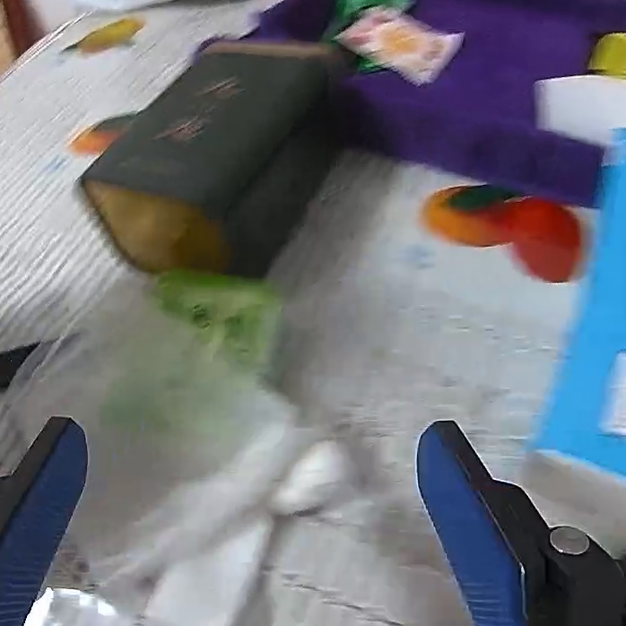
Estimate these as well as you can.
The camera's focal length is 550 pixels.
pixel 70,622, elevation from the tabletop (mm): 0
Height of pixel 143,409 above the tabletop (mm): 23
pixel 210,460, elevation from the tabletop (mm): 17
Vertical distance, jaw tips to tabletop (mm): 72
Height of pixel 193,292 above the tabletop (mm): 26
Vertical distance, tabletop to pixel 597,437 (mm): 56
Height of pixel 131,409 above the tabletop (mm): 22
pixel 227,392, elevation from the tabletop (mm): 23
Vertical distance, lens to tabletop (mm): 194
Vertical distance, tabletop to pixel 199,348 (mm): 24
